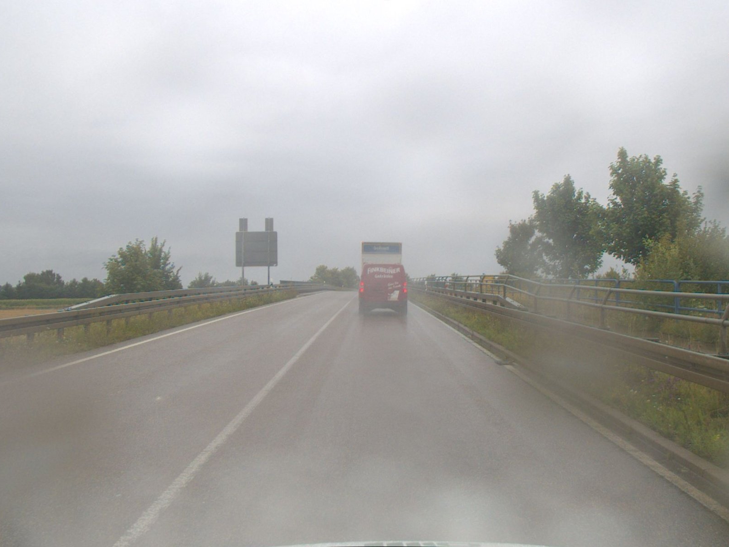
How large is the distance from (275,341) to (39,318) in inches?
199

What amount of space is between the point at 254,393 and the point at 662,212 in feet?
70.6

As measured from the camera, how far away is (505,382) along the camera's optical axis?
10469 millimetres

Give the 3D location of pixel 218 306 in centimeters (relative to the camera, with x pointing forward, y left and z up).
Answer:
(2813, 556, -120)

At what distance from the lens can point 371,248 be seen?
4593cm

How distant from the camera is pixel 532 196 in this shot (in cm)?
3903

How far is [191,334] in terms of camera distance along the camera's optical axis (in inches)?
704

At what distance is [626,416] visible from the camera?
7505 mm

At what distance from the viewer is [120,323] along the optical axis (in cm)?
1879

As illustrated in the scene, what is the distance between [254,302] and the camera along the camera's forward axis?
3563cm

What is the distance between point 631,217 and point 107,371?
67.6ft

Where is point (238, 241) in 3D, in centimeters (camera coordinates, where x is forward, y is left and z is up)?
(5335, 904, 218)

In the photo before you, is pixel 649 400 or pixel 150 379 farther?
pixel 150 379

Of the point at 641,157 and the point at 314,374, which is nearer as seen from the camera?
the point at 314,374

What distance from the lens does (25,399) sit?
8734 mm

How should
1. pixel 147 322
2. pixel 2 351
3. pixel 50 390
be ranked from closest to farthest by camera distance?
pixel 50 390 → pixel 2 351 → pixel 147 322

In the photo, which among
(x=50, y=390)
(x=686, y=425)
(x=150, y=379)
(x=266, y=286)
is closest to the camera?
(x=686, y=425)

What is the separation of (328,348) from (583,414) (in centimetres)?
779

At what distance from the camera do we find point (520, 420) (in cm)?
770

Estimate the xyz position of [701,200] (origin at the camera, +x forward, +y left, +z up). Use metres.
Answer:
(26.15, -12.12, 2.49)

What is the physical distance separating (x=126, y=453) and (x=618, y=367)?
265 inches

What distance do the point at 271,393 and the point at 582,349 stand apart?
5.30 m

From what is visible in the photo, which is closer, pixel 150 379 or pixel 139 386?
pixel 139 386
